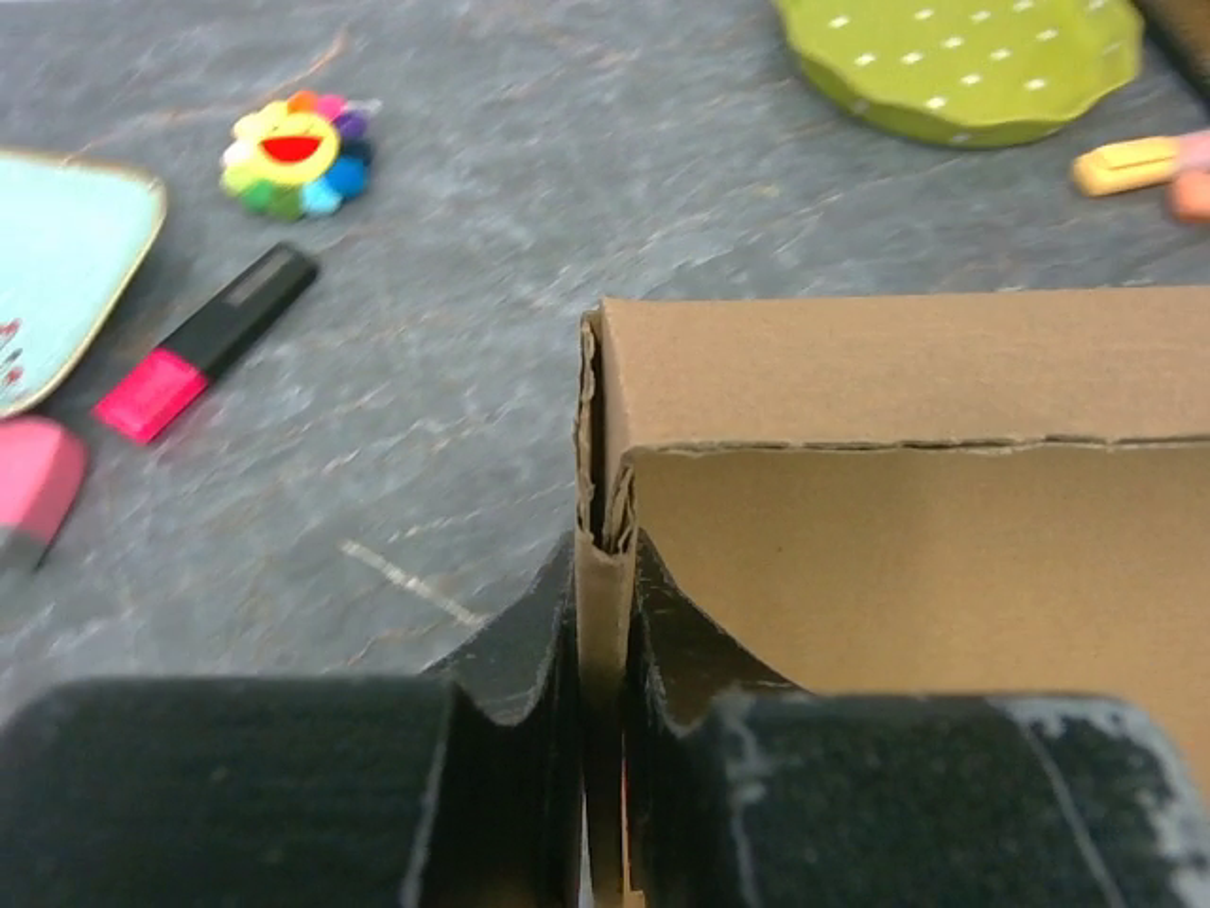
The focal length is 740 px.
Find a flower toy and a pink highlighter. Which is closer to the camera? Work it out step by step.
Flower toy: at (295, 161), depth ≈ 34.5 cm
Pink highlighter: at (44, 458), depth ≈ 26.6 cm
Depths: 26.6 < 34.5
Closer: pink highlighter
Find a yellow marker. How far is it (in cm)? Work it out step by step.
Position in the image: (1144, 161)
Edge pixels: (1123, 142), (1132, 188)
Span in the image = √((1132 − 1123)² + (188 − 142)²) = 47 px
Actual span ≈ 2.3 cm
Depth = focal length × actual span / span in the image = 740 × 2.3 / 47 = 36.2 cm
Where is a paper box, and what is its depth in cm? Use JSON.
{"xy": [914, 492], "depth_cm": 15.9}
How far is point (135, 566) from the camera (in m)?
0.268
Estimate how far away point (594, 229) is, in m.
0.349
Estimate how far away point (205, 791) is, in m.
0.032
